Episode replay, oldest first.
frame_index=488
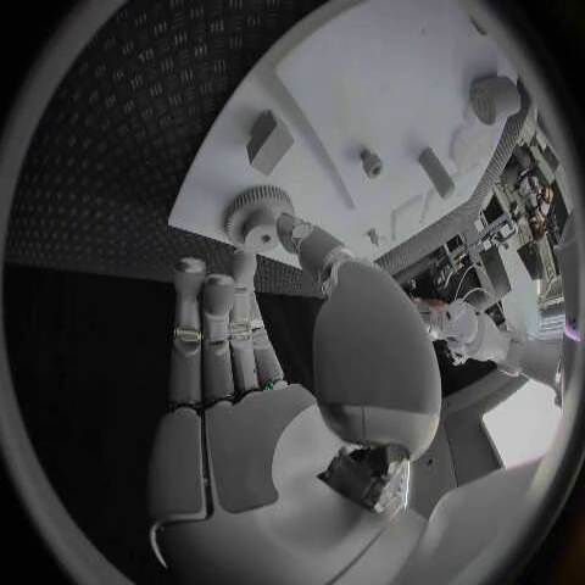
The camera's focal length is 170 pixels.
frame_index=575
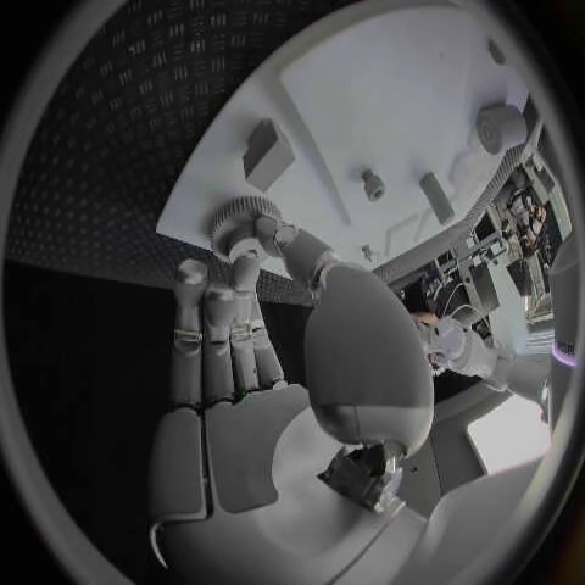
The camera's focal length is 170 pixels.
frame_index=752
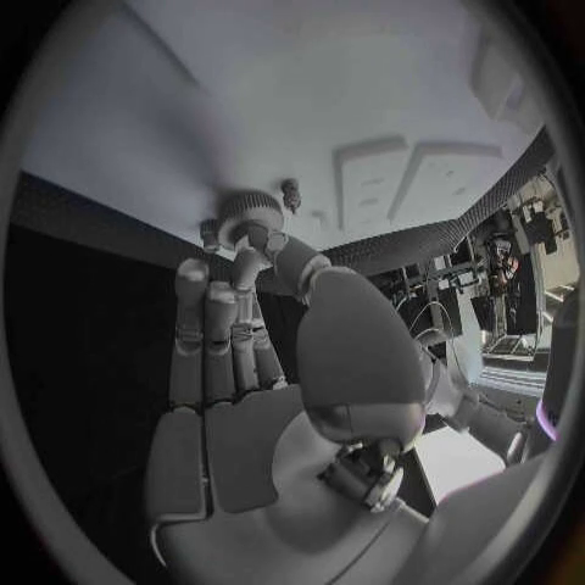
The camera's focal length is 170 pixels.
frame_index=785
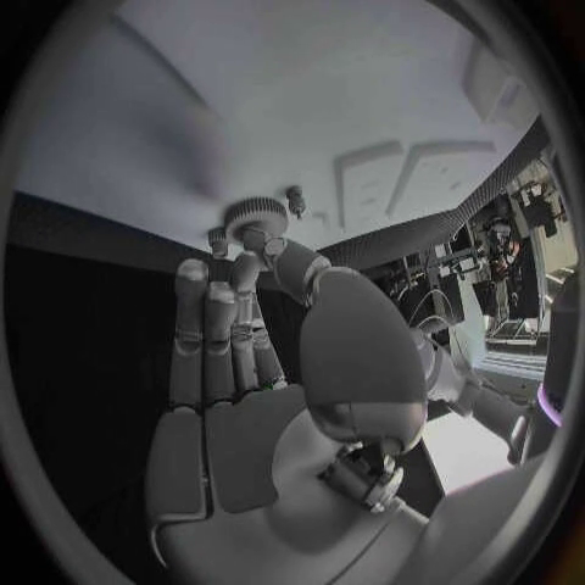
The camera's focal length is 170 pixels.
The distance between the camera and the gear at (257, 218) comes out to 12.9 centimetres.
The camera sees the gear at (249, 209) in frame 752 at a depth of 11.4 centimetres.
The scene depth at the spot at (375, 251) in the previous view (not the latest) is 32.7 centimetres.
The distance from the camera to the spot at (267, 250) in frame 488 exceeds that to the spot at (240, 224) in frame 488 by 2.9 centimetres.
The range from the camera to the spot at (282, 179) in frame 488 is 11.6 centimetres.
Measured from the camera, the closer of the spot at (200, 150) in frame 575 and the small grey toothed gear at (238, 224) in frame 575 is the spot at (200, 150) in frame 575.
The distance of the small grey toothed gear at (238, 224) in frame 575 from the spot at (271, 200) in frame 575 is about 2.9 centimetres.
